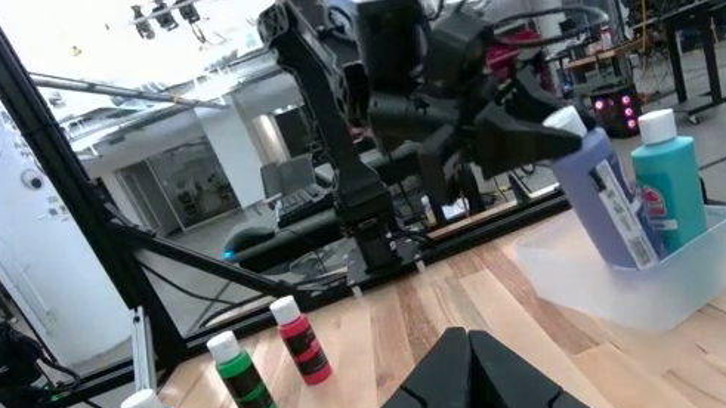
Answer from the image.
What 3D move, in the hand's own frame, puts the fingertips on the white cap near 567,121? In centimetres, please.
10.1 to the right, 3.1 up and 28.9 forward
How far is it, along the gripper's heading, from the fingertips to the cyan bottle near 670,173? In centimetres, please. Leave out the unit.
29.2
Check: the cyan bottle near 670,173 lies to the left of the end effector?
No.
